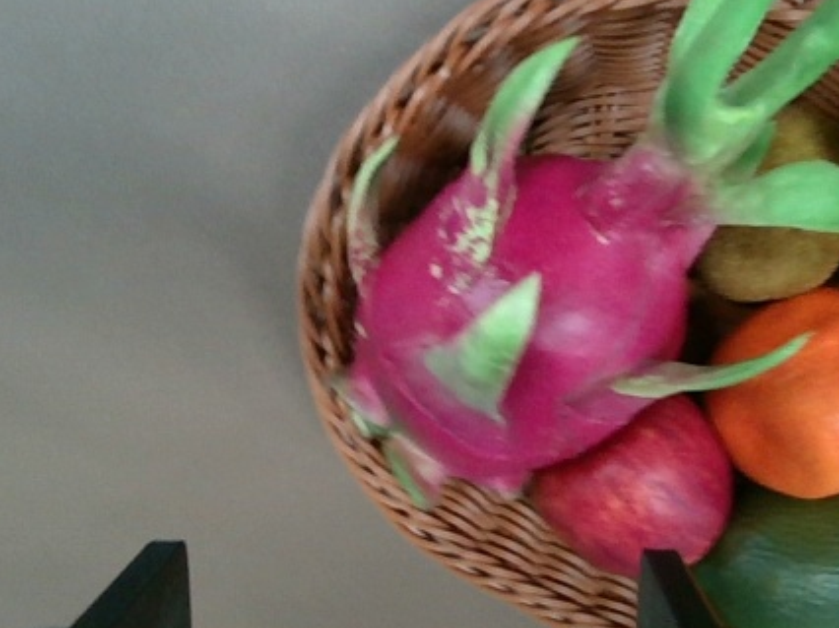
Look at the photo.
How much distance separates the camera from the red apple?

0.256 metres

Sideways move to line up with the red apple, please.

right: 0.073 metres

